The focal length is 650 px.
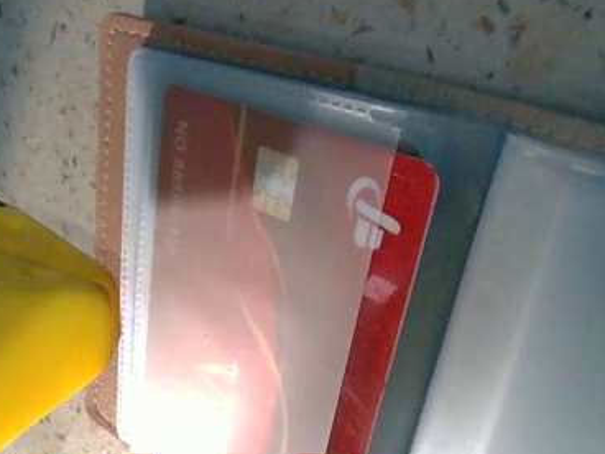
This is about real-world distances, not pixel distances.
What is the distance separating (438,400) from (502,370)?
1.1 cm

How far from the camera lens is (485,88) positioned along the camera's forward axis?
0.312 feet

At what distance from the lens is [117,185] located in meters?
0.138

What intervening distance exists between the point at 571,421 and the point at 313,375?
0.040 metres

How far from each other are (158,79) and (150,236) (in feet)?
0.102

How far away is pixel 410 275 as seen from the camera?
9.5 centimetres

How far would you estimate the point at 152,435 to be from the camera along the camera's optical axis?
0.468 ft

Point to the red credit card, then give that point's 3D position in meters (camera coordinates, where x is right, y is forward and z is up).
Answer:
(247, 275), at (-0.010, 0.113, -0.009)

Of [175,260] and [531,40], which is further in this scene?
[175,260]

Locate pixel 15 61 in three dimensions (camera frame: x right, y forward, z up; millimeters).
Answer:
(-75, 161, 43)

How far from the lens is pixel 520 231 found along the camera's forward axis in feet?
0.281

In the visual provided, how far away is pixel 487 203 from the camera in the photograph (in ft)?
0.287

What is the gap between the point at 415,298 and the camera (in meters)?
0.095

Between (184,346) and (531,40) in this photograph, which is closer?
(531,40)

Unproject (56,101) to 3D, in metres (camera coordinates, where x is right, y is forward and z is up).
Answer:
(-0.061, 0.155, 0.031)

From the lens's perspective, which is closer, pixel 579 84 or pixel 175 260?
pixel 579 84

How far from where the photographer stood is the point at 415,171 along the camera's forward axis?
91mm

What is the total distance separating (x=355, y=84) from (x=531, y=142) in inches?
1.20
